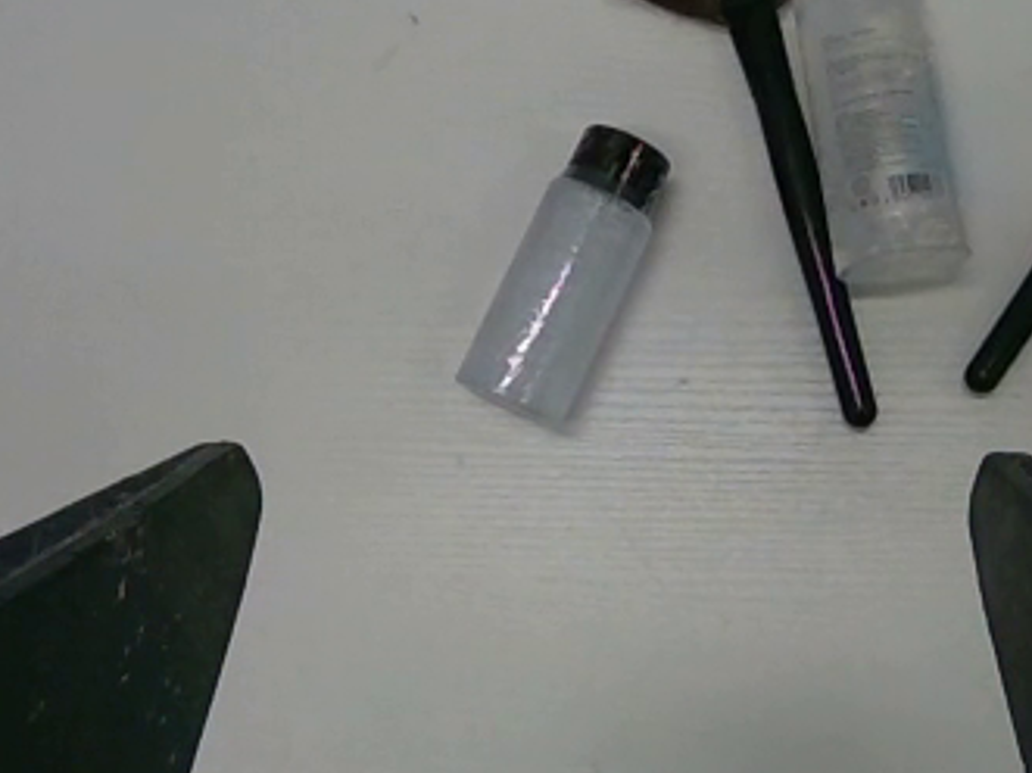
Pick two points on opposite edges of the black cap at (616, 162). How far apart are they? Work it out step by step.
Physical span: about 2.8 cm
Endpoints: (577, 143), (661, 184)
Span in the image = sqrt((661 - 577)^2 + (184 - 143)^2) = 93 px
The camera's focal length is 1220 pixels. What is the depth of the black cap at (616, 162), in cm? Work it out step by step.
Distance = focal length * physical span / span in the image = 1220 * 2.8 / 93 = 36.7 cm
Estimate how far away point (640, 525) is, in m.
0.372
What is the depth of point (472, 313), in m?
0.392
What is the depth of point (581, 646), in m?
0.366
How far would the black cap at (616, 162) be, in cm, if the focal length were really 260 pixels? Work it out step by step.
Distance = focal length * physical span / span in the image = 260 * 2.8 / 93 = 7.8 cm
